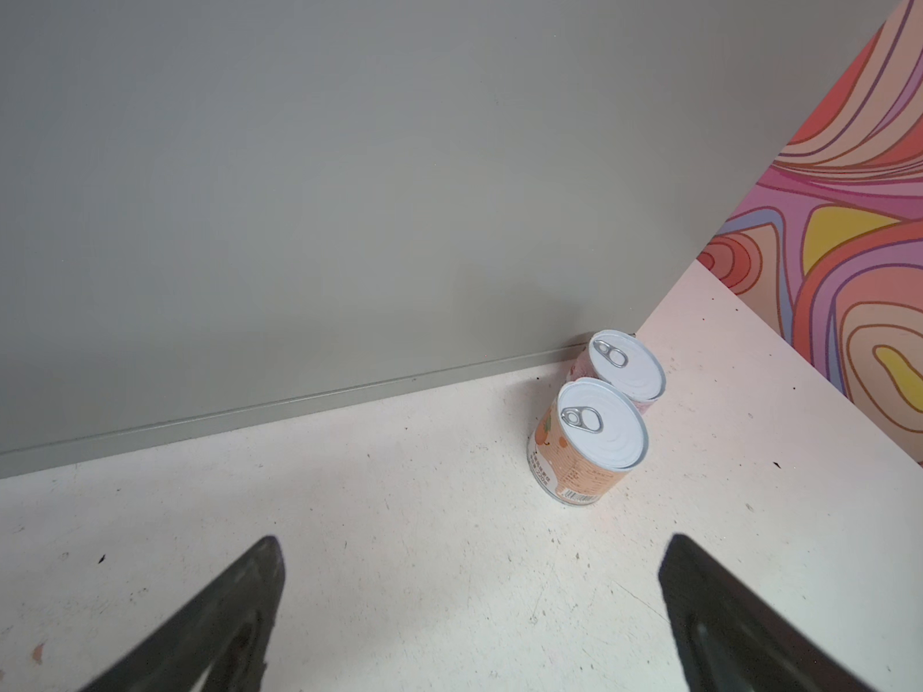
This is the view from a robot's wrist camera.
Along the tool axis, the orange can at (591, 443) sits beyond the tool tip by 15.5 cm.
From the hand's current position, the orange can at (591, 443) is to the right.
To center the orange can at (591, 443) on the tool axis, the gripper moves 8.8 cm right and 9.9 cm down.
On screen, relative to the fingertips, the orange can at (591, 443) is higher.
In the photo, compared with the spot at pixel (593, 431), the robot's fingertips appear lower.
